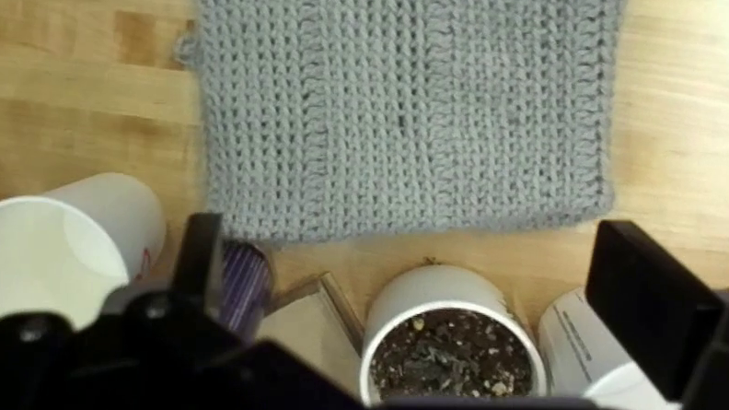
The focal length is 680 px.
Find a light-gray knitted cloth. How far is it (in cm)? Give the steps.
Position in the image: (397, 49)
Edges: (179, 48), (621, 22)
Span in pixels = sqrt((621 - 179)^2 + (48 - 22)^2) = 443 px
Actual span ≈ 20.4 cm
Depth = focal length * actual span / span in pixels = 680 * 20.4 / 443 = 31.3 cm
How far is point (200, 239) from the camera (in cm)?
14.0
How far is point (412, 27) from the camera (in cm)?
30.7
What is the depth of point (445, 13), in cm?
30.3
